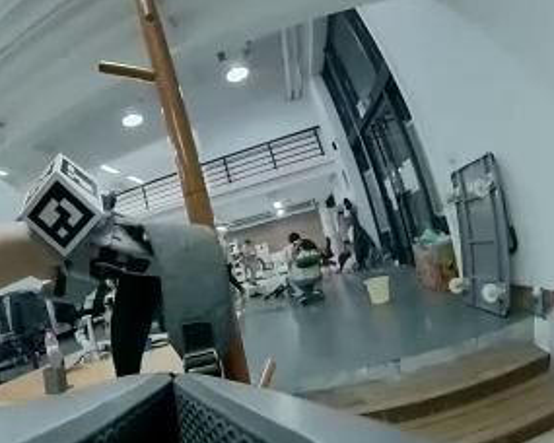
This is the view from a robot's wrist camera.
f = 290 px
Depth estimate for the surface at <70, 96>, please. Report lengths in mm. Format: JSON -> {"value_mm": 1853}
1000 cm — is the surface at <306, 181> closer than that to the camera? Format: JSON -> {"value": true}
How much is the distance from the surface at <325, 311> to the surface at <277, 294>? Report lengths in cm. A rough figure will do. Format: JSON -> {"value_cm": 187}
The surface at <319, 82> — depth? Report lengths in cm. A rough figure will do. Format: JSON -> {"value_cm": 628}
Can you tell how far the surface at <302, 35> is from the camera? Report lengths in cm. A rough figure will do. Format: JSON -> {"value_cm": 527}
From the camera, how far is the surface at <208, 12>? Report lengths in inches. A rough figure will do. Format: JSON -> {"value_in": 72}
